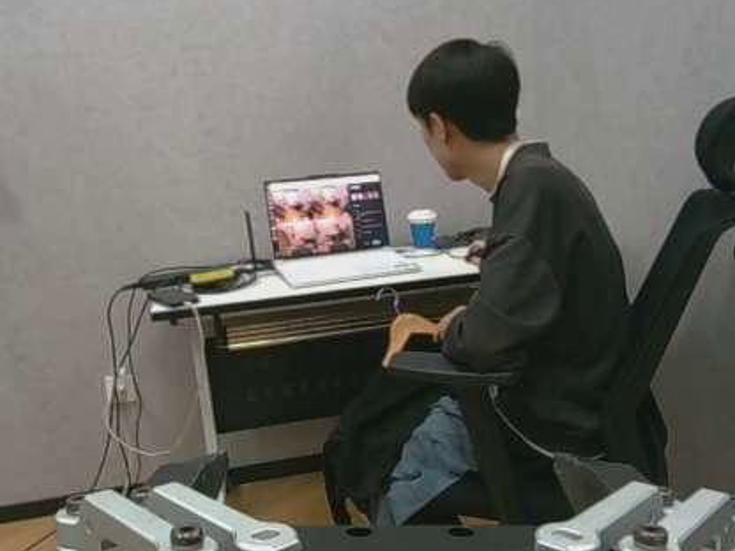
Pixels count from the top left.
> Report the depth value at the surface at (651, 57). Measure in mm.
1695 millimeters
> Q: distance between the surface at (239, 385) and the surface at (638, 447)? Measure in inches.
45.7 inches
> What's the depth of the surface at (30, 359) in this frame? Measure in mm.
2052 millimeters
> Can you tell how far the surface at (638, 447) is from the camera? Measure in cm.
122.6 centimeters
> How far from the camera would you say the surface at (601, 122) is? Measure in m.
1.929 meters
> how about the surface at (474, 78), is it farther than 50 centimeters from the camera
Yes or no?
Yes
